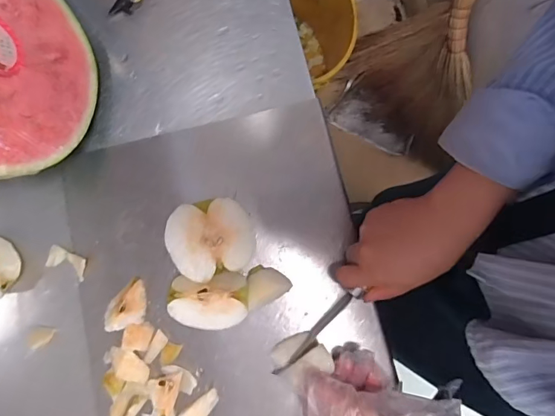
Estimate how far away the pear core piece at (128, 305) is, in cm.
43.7
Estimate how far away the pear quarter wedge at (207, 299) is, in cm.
42.7
